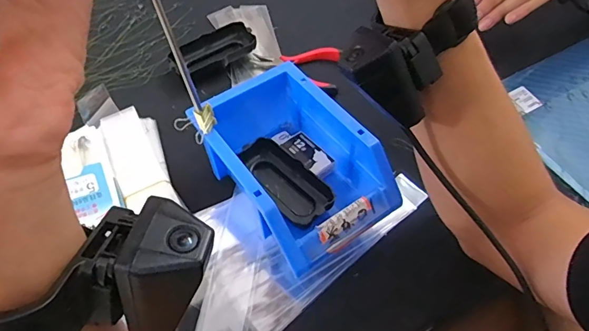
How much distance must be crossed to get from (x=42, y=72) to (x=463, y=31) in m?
0.228

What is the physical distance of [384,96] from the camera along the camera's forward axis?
0.253 metres

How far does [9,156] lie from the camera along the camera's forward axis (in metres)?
0.111

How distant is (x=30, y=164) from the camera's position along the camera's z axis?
4.63 inches

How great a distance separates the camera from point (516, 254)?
325mm

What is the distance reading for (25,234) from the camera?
126 millimetres

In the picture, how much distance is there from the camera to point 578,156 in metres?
0.477

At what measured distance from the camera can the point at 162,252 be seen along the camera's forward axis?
0.143 metres

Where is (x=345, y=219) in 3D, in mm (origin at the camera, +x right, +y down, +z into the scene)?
(46, 48, 371)

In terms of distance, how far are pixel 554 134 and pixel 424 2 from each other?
1.134 feet

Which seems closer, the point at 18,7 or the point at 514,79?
the point at 18,7

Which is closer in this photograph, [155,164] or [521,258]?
[521,258]

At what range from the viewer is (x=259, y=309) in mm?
380

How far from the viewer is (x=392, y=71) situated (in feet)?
0.792

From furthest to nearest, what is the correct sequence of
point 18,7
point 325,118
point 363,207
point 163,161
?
1. point 163,161
2. point 325,118
3. point 363,207
4. point 18,7

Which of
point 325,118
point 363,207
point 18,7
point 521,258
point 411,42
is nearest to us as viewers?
point 18,7

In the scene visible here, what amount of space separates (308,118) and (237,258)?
0.536ft

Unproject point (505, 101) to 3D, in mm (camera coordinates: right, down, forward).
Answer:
(154, -46, 302)

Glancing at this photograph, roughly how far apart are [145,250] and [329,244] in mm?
238

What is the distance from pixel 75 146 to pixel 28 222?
1.124 feet

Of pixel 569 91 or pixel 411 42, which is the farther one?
pixel 569 91

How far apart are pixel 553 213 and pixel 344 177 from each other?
19.1 cm

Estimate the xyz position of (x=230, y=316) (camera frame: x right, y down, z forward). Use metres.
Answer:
(-0.058, 0.136, 0.373)
